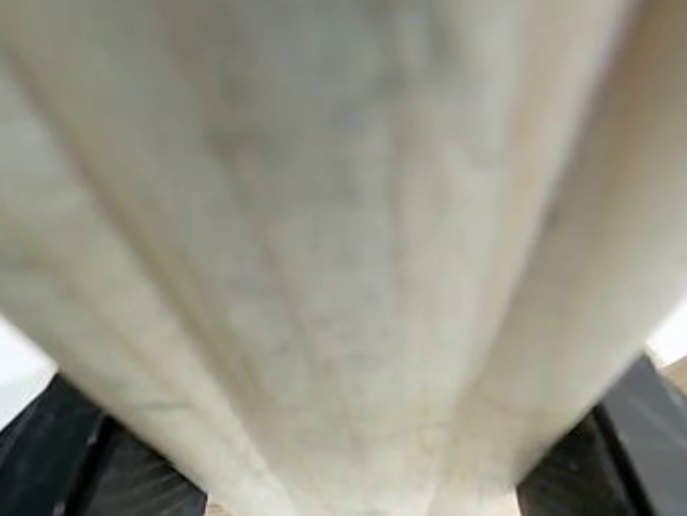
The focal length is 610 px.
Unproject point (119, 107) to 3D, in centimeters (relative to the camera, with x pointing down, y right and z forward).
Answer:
(-1.0, -1.5, 4.2)

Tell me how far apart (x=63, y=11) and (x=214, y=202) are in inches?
0.61

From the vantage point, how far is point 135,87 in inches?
1.60

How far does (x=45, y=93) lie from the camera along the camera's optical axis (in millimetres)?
41

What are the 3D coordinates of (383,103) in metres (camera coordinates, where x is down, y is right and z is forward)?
(-0.010, 0.003, 0.040)

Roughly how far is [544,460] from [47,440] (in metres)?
0.054

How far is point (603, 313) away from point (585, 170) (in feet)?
0.051

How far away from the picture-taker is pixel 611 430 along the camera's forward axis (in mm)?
60

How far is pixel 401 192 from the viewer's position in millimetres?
45

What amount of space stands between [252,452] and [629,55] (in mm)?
55

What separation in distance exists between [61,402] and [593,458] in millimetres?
56

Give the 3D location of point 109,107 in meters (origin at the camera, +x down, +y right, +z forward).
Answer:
(-0.010, -0.016, 0.042)

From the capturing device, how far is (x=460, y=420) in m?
0.064

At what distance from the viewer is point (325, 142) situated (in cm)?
4.2

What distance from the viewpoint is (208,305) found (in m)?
0.054

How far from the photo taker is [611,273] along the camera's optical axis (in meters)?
0.050

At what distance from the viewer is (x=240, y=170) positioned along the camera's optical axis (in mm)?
44
